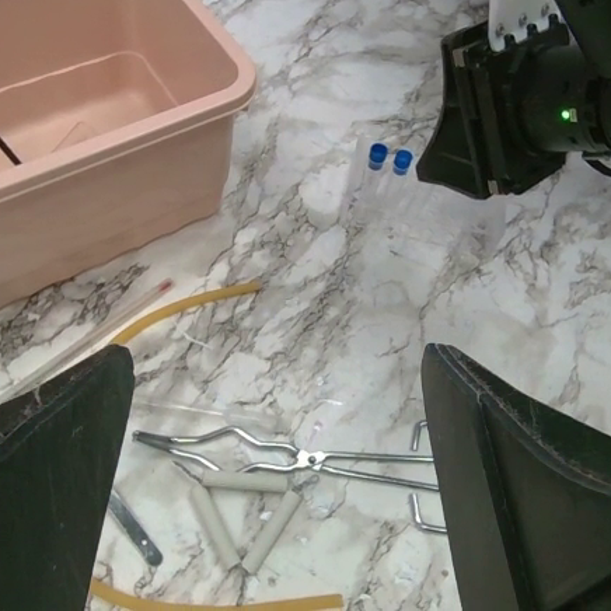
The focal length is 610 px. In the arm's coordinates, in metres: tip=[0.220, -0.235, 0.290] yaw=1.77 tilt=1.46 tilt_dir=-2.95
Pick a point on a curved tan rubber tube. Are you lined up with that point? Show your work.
Curved tan rubber tube: pixel (187, 306)
Going straight down, the gripper lands at: (252, 555)
Error right in the picture ≈ -0.056 m
Error up in the picture ≈ 0.176 m
Picture right, in the arm's axes = (cos(yaw), sin(yaw)) = (cos(1.77), sin(1.77)) = (-0.198, 0.980)
Picture up, in the arm's axes = (-sin(yaw), cos(yaw)) = (-0.980, -0.198)
Move = error right * picture right + error up * picture up = -0.056 * (-0.198, 0.980) + 0.176 * (-0.980, -0.198) = (-0.161, -0.090) m
Goal = tip + move = (0.220, -0.235) + (-0.161, -0.090) = (0.059, -0.325) m
Length of the move = sqrt((-0.161)^2 + (-0.090)^2) = 0.184 m
Lined up (within 0.02 m)? 0.184 >= 0.02, so no
